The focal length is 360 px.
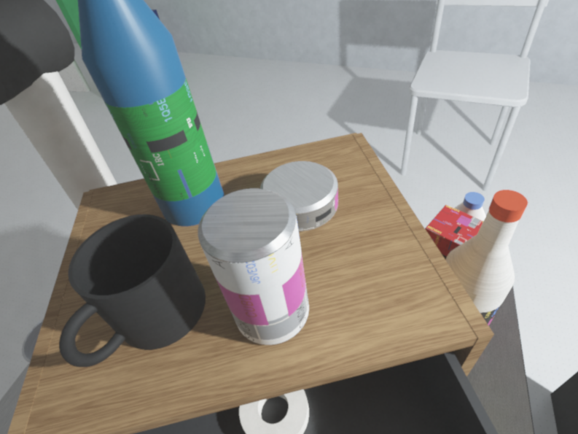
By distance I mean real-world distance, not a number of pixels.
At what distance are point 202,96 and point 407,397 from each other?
265.8cm

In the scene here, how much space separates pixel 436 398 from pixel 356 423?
3.34 inches

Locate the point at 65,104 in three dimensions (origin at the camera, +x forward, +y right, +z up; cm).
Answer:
(46.7, -29.1, 14.7)

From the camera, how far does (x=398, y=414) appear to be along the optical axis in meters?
0.37

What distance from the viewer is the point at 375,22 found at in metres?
2.46

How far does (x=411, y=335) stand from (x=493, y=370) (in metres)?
0.33

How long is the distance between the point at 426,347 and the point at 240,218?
0.18 meters

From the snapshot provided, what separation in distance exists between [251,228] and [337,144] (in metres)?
0.30

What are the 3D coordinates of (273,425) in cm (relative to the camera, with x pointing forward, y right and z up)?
(35.6, -1.5, -20.8)

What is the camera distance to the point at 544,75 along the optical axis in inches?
88.34

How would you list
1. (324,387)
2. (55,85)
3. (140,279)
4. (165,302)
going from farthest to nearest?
(55,85)
(324,387)
(140,279)
(165,302)

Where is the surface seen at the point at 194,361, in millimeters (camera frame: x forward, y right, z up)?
(298, -78, -120)

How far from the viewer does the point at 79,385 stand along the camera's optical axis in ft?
0.97

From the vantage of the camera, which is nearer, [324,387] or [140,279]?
[140,279]

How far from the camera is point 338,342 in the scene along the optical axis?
0.29m

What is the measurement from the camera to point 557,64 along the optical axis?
7.139ft

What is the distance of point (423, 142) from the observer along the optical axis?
1.98 meters

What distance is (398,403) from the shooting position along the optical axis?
1.228 ft

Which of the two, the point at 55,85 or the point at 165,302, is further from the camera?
the point at 55,85

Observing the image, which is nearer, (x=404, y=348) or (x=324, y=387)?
(x=404, y=348)

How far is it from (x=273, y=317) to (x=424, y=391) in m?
0.22

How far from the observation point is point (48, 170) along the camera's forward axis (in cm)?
221.2

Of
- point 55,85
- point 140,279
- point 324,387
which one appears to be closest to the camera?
point 140,279
